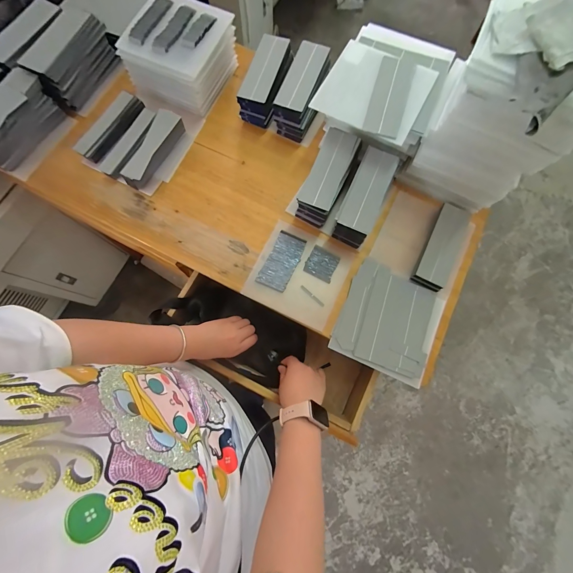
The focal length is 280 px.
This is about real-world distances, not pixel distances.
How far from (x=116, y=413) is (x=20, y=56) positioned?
0.656m

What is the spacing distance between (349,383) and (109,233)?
61.1cm

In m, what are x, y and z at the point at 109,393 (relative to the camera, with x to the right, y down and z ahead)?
(-0.156, 0.095, 0.248)

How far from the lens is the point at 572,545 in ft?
3.485

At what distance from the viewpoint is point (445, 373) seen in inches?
48.10

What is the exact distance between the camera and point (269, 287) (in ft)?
1.611

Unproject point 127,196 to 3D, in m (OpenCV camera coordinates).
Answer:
(-0.298, -0.168, 0.525)

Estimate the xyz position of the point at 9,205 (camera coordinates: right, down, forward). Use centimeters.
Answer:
(-65.0, -18.9, 65.9)

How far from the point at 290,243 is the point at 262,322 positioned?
18.0 cm

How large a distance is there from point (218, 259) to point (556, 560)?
1.661 meters

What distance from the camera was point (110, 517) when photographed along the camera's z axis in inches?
6.58

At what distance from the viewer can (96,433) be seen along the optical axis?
20.9cm

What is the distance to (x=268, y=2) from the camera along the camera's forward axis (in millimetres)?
1271

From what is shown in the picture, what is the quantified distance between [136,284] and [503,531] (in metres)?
1.836

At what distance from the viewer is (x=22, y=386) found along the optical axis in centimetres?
19.3

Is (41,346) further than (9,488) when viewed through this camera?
Yes

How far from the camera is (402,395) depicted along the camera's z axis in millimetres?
1207

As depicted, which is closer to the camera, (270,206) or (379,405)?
(270,206)

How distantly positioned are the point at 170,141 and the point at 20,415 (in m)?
0.510

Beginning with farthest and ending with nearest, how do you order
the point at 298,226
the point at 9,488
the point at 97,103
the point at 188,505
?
the point at 97,103, the point at 298,226, the point at 188,505, the point at 9,488

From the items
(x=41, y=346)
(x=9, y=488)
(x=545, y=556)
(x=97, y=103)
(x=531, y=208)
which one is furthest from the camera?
(x=531, y=208)

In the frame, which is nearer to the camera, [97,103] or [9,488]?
[9,488]

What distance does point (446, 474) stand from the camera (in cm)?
110.9
